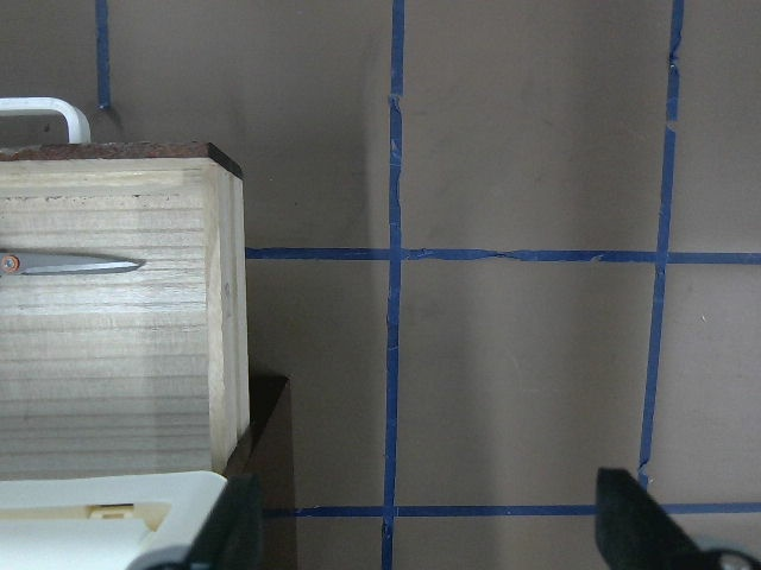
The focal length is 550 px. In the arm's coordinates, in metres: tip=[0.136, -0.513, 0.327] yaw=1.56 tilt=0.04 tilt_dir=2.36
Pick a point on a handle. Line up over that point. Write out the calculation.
Handle: pixel (17, 106)
Going straight down, the gripper lands at: (388, 326)
Gap right in the picture ~ -0.225 m
Gap up in the picture ~ 0.158 m
Picture right, in the arm's axes = (cos(yaw), sin(yaw)) = (cos(1.56), sin(1.56)) = (0.011, 1.000)
Picture up, in the arm's axes = (-sin(yaw), cos(yaw)) = (-1.000, 0.011)
Move = gap right * picture right + gap up * picture up = -0.225 * (0.011, 1.000) + 0.158 * (-1.000, 0.011) = (-0.160, -0.223) m
Goal = tip + move = (0.136, -0.513) + (-0.160, -0.223) = (-0.024, -0.736) m
Distance to move = sqrt((-0.160)**2 + (-0.223)**2) = 0.274 m
Lined up to begin with (within 0.02 m)? 0.274 >= 0.02, so no
